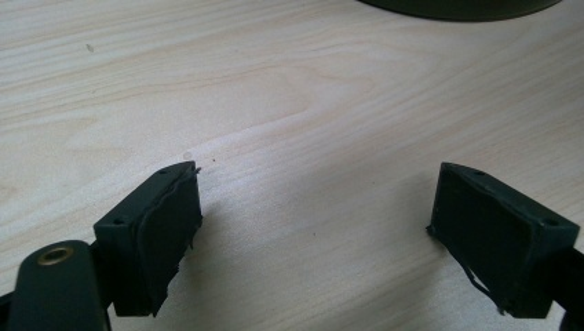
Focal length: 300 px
Q1. I'm checking: pixel (334, 26) further than 220 millimeters from the camera?
A1. No.

Q2. Please tell me the depth of pixel (265, 279) as seen from the camera. Roughly is fine.
A2. 95 millimeters.

Q3. Can you estimate how far pixel (265, 279) is from pixel (172, 26)? Roughly is fine.
A3. 131 millimeters.

Q4. Which of these is closer to the viewer: pixel (124, 157) or pixel (172, 26)?
A4. Pixel (124, 157).

Q5. Which is the closer of the two, pixel (455, 145) or pixel (190, 33)?
A5. Pixel (455, 145).

Q6. Can you tell how far pixel (291, 222) is from the camera? Roughly is fine.
A6. 104 millimeters.

